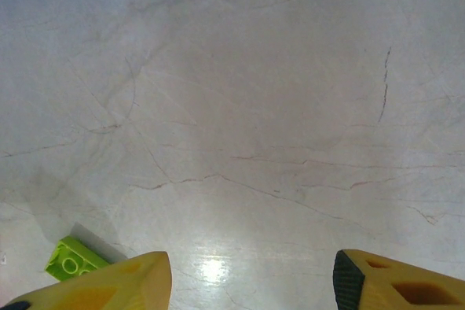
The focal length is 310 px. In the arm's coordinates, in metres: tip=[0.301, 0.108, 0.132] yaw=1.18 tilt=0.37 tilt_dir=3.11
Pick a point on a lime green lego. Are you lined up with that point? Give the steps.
Lime green lego: at (72, 260)
Going straight down, the gripper lands at: (275, 183)
Error right in the picture: about -0.154 m
Error up in the picture: about -0.061 m
Picture right, in the arm's axes = (cos(yaw), sin(yaw)) = (cos(1.18), sin(1.18)) = (0.381, 0.925)
Picture up, in the arm's axes = (-sin(yaw), cos(yaw)) = (-0.925, 0.381)
Move = error right * picture right + error up * picture up = -0.154 * (0.381, 0.925) + (-0.061) * (-0.925, 0.381) = (-0.002, -0.166) m
Goal = tip + move = (0.301, 0.108) + (-0.002, -0.166) = (0.299, -0.058) m
Length of the move = sqrt((-0.002)^2 + (-0.166)^2) = 0.166 m
Lined up (within 0.02 m)? 0.166 >= 0.02, so no
